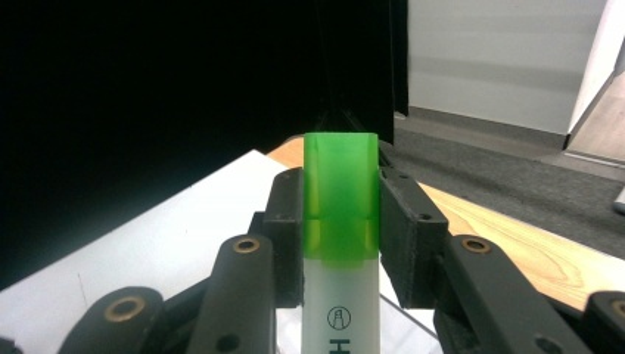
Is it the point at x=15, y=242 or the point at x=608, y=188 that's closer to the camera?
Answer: the point at x=15, y=242
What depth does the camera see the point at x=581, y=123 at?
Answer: 1.46 m
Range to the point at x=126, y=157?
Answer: 0.89 m
